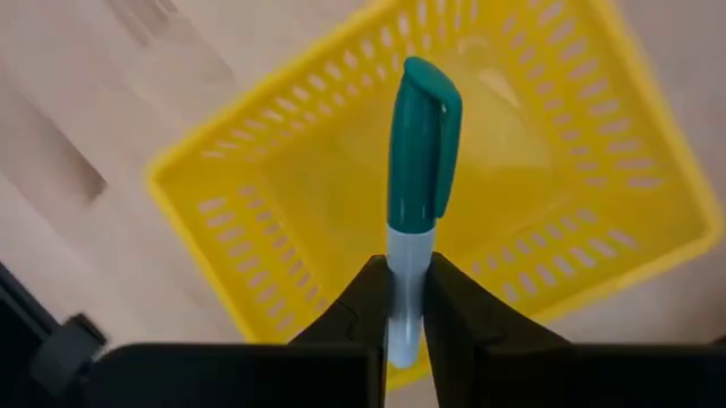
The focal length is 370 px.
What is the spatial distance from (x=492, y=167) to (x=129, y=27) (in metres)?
0.187

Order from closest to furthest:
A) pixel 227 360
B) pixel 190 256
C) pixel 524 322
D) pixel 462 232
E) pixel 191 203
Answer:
pixel 227 360 < pixel 524 322 < pixel 191 203 < pixel 462 232 < pixel 190 256

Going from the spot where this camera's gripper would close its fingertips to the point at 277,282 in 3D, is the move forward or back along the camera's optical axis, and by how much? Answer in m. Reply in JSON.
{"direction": "forward", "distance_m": 0.044}

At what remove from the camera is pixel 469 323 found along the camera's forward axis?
66mm

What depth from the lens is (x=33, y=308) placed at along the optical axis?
22.1 centimetres

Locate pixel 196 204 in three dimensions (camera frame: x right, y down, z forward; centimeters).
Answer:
(-6.3, 0.0, 13.7)

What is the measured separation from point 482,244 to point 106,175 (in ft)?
0.655

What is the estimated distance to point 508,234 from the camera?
0.549 feet

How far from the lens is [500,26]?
0.148 meters

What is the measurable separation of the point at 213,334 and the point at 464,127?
0.174m

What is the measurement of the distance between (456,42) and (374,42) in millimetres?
51

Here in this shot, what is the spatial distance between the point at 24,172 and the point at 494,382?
0.262 meters

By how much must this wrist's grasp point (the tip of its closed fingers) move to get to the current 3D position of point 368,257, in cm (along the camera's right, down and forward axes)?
(-0.9, 0.7, 7.0)

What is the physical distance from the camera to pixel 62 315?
22.0 centimetres

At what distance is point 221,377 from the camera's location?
0.117ft

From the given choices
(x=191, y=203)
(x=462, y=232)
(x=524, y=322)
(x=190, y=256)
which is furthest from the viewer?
(x=190, y=256)

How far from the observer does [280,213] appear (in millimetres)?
179

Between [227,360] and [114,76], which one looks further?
[114,76]

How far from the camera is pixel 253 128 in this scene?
13.6cm

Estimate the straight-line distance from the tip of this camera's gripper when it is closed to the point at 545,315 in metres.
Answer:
0.055

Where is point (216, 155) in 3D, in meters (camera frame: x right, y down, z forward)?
(-0.057, -0.019, 0.141)

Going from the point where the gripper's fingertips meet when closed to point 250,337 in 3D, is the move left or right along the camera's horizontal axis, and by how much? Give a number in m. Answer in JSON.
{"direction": "left", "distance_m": 0.051}

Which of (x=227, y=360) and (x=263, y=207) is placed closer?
(x=227, y=360)

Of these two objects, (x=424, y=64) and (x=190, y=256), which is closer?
(x=424, y=64)

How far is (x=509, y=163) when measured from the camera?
0.532 feet

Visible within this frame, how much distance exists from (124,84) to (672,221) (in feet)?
0.784

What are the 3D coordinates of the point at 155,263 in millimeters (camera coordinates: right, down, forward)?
(-116, 32, 203)
